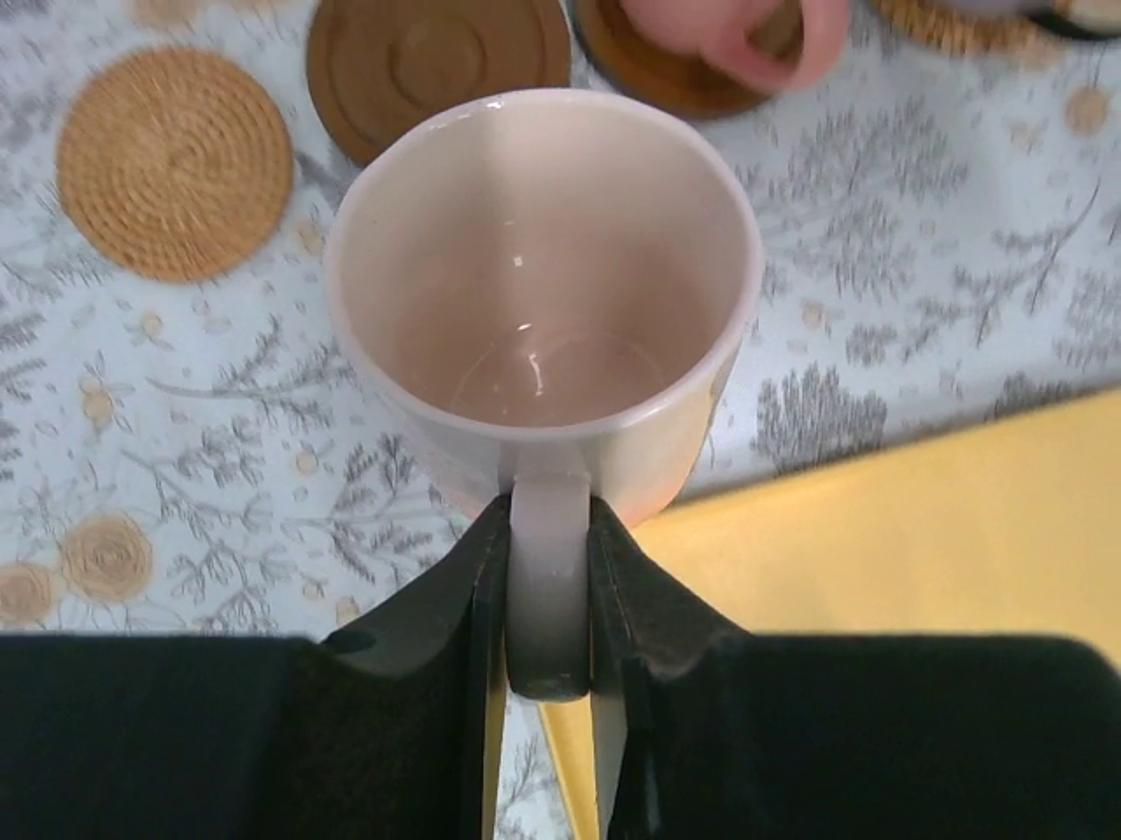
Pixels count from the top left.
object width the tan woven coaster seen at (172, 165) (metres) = 0.099
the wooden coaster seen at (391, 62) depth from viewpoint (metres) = 0.279
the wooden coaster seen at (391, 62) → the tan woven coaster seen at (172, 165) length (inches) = 4.0
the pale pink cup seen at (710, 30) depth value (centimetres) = 24.1
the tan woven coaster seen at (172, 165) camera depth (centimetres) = 28.0
